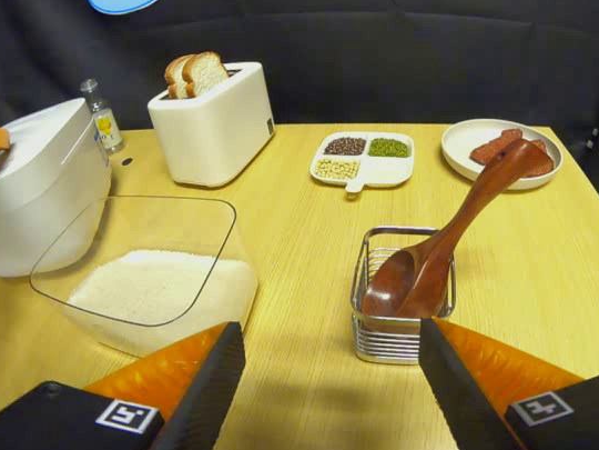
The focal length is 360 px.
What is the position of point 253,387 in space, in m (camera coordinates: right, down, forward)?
(-0.043, 0.165, 0.288)

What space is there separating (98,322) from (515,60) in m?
0.889

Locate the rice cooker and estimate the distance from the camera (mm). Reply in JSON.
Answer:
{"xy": [26, 192], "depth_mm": 326}

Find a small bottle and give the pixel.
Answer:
[100, 115]

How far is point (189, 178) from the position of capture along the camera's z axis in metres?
0.556

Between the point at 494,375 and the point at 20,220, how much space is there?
1.535ft

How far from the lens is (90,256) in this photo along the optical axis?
384 millimetres

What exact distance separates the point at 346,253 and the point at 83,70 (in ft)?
2.845

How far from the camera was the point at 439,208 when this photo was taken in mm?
439

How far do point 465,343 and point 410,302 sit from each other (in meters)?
0.126

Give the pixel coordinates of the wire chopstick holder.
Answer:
(392,331)

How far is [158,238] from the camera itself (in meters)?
0.406

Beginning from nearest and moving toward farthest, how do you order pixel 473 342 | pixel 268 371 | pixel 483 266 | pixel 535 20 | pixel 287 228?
pixel 473 342
pixel 268 371
pixel 483 266
pixel 287 228
pixel 535 20

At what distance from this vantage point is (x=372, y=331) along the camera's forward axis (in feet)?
0.866

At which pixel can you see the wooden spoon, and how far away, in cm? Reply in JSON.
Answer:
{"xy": [469, 203], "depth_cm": 24.3}

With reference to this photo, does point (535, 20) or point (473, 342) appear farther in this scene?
point (535, 20)

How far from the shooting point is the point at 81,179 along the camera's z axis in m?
0.443

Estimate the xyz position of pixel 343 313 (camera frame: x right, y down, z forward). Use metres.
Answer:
(0.041, 0.100, 0.341)

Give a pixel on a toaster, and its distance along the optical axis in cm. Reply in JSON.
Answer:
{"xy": [214, 115], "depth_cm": 49.1}

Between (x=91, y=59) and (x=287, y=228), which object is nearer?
(x=287, y=228)

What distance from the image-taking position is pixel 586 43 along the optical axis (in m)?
0.528

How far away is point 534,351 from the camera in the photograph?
257 mm
